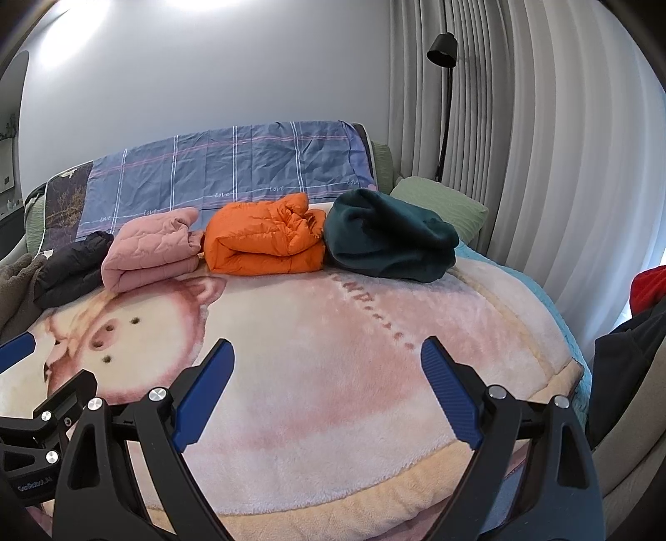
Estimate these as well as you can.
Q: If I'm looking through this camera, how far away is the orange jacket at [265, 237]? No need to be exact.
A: The estimated depth of the orange jacket at [265, 237] from the camera is 37 centimeters.
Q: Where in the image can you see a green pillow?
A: [441, 206]
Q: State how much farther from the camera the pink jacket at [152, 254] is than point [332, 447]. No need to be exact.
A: The camera's distance to the pink jacket at [152, 254] is greater than its distance to point [332, 447] by 17 centimeters.
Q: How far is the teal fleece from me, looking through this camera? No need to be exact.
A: Along the camera's viewing axis, the teal fleece is 37 centimeters out.
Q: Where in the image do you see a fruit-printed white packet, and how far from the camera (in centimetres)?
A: This photo doesn't show any fruit-printed white packet.
